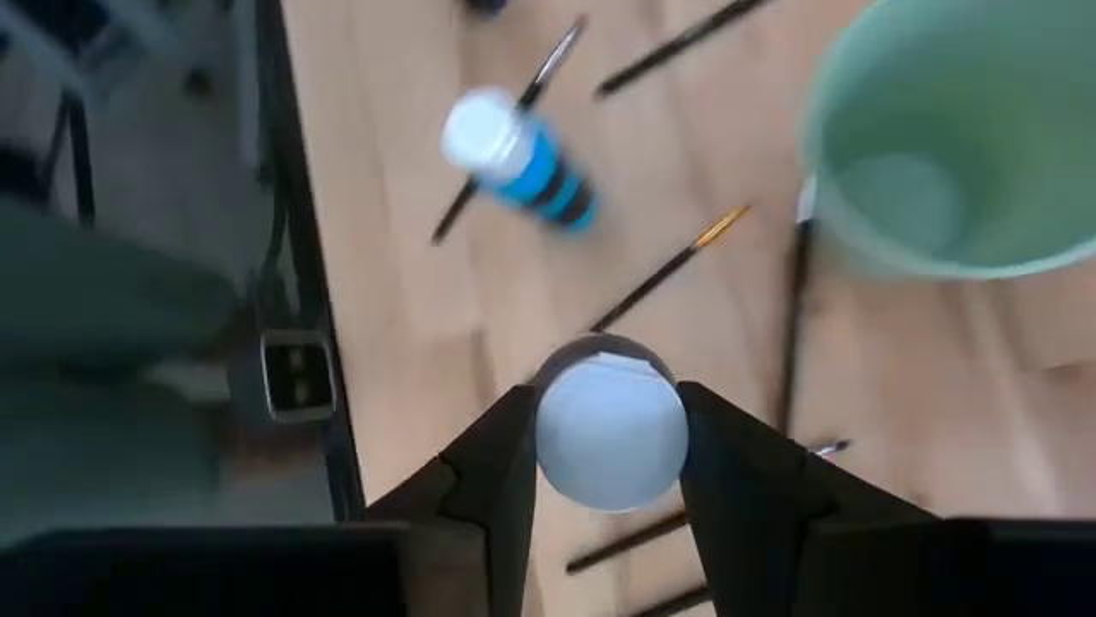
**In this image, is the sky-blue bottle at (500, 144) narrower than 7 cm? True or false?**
True

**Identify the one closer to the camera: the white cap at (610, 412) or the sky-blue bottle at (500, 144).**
The white cap

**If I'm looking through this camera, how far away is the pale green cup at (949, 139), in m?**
Approximately 0.207 m

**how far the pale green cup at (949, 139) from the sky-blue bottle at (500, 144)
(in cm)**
Approximately 16.7 cm

